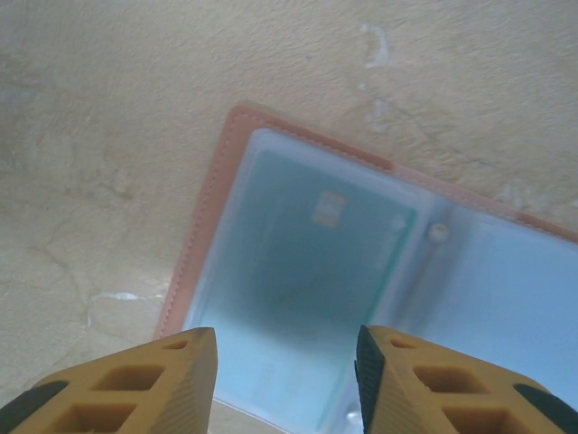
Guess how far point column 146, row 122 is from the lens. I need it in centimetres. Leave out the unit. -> 13.1
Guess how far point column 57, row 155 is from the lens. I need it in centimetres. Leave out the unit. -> 13.8
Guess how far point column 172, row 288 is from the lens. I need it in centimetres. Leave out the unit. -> 13.8
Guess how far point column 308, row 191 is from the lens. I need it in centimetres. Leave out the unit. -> 11.4
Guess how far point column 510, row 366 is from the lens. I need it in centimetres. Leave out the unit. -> 11.6
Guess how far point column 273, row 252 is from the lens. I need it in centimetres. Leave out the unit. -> 11.8
